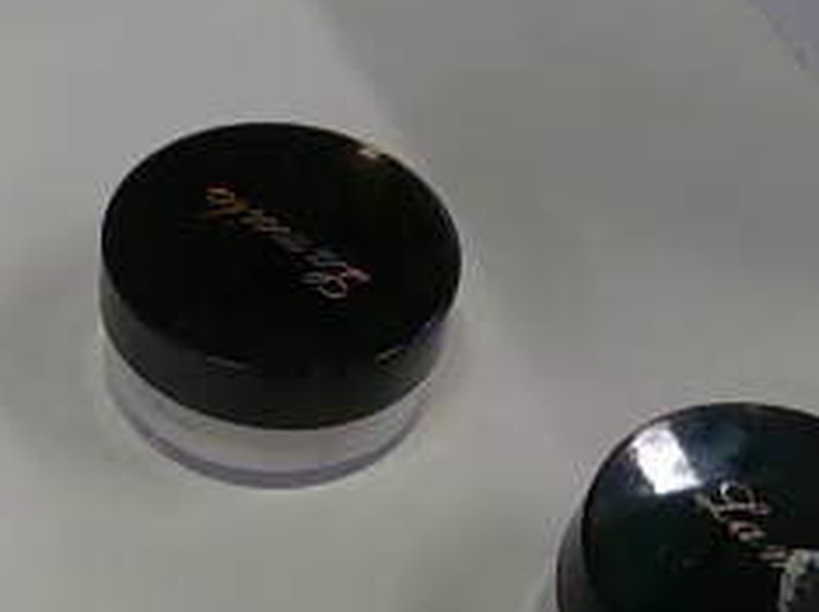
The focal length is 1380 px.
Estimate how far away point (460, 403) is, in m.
0.216
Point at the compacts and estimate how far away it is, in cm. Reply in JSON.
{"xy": [285, 260], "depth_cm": 19.7}
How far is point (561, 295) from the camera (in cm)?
23.0
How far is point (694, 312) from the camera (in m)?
0.229
